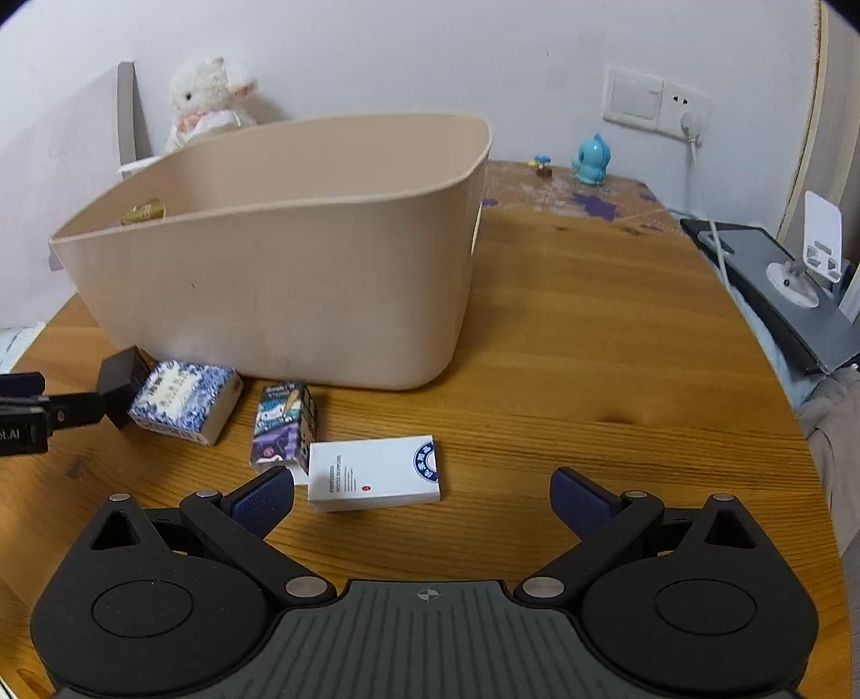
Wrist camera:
Before I do anything, I need to know how wide the white box near (377,473) is. Use cm. Leave out the unit.
3.2
Of the blue figurine and the white box near (377,473), which sits deeper in the scene?
blue figurine
Which is at less depth: the bin or the cartoon box near (282,425)?
bin
What is the length of the white box near (377,473) at its widest or tallest, whichever is longer? Use cm. Leave out the unit.
5.9
